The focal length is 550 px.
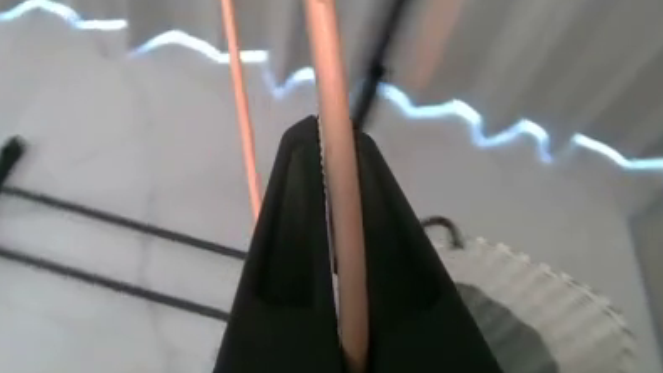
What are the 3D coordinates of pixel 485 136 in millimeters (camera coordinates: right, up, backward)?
(426, 140, -1562)

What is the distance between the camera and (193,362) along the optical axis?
1099 mm

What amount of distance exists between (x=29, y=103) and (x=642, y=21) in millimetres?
1449

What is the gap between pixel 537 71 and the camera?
1339 millimetres

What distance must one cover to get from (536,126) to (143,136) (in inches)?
42.41

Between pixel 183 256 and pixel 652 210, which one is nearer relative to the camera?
pixel 183 256

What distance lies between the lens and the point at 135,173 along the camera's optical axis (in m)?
1.28

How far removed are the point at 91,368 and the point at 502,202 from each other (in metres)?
1.06

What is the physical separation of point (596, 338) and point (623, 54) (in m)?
0.72

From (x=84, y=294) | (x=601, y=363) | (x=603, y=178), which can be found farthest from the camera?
(x=603, y=178)

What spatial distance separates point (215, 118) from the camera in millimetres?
1409

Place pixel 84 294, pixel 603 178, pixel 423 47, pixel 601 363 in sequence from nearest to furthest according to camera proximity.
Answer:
pixel 601 363, pixel 84 294, pixel 423 47, pixel 603 178

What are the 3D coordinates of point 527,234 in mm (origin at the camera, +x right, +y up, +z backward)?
(491, -119, -1438)

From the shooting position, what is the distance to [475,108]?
1548mm

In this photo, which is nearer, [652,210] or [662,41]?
[662,41]

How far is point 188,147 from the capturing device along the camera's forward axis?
135.1 centimetres

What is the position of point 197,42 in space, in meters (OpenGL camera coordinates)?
(-0.382, 0.407, -1.498)

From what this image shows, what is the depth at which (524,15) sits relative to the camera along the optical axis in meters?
1.27

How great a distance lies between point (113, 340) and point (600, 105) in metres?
1.26

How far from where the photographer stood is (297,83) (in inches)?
59.81

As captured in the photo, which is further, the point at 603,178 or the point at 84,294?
the point at 603,178

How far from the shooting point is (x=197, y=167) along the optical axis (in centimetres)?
132.9

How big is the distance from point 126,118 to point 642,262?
1.36 metres
